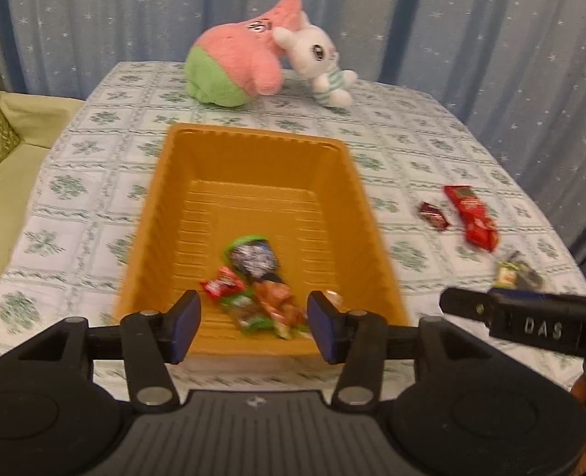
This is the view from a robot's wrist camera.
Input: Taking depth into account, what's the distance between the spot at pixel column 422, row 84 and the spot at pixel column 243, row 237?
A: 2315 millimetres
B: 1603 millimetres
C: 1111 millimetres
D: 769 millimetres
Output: D
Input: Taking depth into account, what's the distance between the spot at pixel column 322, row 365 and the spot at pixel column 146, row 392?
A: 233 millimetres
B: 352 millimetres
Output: A
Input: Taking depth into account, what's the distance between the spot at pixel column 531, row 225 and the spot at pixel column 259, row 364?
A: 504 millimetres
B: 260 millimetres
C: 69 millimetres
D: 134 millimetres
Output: A
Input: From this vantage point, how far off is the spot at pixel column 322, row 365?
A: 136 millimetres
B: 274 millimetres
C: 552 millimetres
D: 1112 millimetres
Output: B
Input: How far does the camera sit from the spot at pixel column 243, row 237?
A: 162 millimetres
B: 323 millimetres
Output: B
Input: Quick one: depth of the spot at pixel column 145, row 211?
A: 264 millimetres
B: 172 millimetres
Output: A
